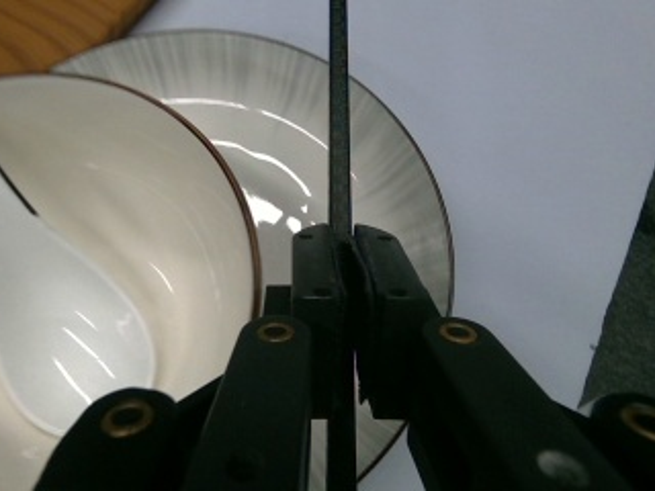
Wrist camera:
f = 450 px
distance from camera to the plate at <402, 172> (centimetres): 16.0
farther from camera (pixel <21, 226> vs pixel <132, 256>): pixel <132, 256>
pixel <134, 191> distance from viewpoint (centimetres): 14.0
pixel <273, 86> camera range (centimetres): 17.6
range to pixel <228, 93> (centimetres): 17.9
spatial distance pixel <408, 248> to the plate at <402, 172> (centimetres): 2.7
